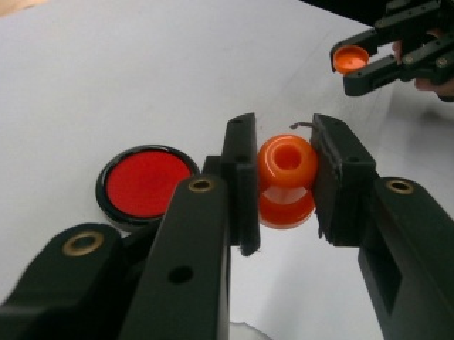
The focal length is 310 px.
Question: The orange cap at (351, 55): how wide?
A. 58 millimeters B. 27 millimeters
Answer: B

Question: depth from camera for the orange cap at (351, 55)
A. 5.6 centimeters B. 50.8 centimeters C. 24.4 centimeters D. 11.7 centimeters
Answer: C

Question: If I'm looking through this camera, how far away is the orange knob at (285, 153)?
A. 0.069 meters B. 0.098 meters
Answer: B

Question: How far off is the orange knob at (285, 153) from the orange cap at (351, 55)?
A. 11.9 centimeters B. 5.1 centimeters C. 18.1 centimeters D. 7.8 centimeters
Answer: C

